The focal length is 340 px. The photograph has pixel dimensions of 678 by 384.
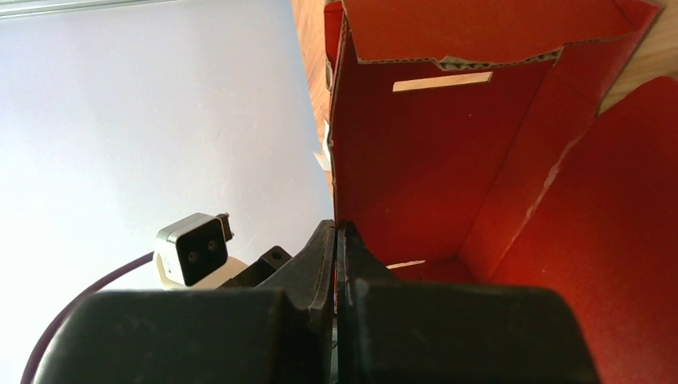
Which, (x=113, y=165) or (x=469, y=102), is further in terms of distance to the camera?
(x=113, y=165)

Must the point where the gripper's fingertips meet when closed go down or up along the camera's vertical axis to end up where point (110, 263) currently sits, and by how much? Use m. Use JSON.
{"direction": "down", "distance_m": 0.127}

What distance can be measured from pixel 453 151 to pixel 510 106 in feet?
0.090

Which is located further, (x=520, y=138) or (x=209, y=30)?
(x=209, y=30)

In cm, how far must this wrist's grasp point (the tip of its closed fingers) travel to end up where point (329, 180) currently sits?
57.2

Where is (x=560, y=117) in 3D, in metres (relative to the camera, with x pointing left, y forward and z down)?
(-0.086, 0.131, -0.028)

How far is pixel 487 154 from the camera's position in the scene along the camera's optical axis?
152 millimetres

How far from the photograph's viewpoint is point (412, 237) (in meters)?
0.182

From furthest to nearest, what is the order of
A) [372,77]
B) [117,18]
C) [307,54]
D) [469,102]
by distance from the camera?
1. [117,18]
2. [307,54]
3. [469,102]
4. [372,77]

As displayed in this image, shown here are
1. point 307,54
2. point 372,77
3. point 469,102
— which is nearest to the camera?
point 372,77

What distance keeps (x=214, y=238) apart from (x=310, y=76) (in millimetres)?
421

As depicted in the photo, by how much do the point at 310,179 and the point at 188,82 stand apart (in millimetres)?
302

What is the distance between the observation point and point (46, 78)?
618 millimetres

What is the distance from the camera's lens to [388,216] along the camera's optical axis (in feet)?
0.534

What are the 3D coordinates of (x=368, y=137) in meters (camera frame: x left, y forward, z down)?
(-0.012, 0.123, -0.019)

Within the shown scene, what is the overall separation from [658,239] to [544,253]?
46mm

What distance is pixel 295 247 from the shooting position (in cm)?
72.2

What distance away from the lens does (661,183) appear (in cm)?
10.6

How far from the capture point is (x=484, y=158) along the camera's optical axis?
15.3 centimetres

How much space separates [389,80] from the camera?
4.27 inches

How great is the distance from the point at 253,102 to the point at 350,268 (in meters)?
0.643

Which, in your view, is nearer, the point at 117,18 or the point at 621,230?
the point at 621,230

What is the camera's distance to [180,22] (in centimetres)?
64.6

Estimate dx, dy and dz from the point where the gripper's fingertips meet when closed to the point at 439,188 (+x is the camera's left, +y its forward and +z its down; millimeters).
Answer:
(-54, 10, -19)

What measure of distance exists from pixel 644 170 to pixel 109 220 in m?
0.773

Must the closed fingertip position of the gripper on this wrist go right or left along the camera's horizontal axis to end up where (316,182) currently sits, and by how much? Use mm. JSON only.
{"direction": "left", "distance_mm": 34}

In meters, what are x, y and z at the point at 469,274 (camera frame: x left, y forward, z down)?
(-0.080, 0.204, 0.050)
